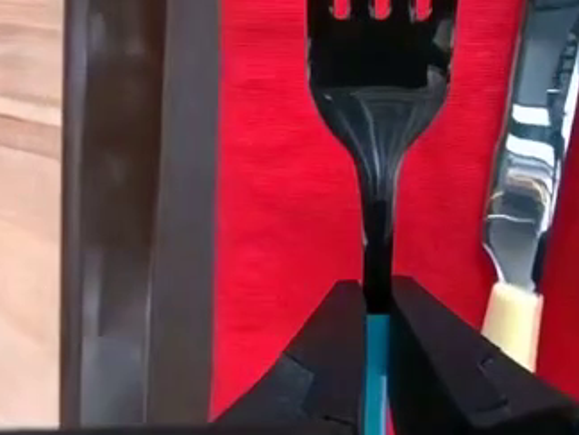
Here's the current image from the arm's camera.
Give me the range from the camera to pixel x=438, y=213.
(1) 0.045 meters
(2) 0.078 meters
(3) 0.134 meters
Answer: 3
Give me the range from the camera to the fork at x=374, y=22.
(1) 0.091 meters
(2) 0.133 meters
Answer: 1
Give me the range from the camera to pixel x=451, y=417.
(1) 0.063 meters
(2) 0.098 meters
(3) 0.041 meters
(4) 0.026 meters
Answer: 1
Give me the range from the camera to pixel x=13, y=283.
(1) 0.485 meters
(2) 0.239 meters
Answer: 2
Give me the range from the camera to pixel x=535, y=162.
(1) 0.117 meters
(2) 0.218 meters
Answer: 1
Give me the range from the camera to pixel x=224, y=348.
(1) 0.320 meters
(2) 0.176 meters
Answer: 2
